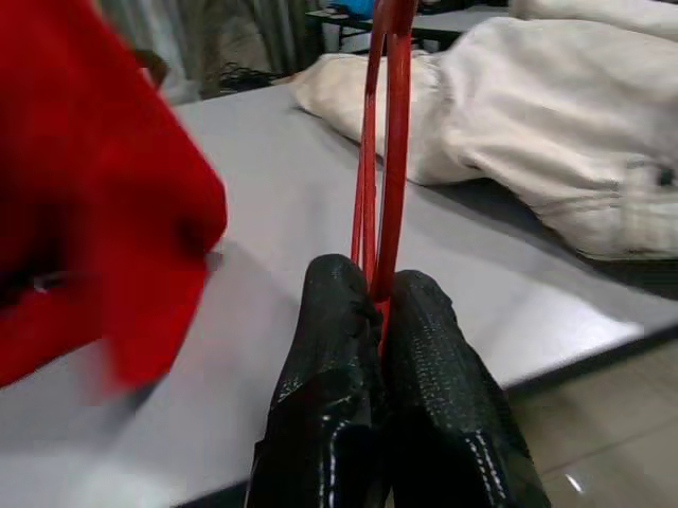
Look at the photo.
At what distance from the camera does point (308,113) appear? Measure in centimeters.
57.7 cm
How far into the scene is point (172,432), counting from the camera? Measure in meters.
0.188 m
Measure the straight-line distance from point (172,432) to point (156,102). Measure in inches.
5.6 in
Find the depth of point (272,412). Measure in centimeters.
6.2 cm
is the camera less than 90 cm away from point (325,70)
yes
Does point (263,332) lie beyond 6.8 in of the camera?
yes
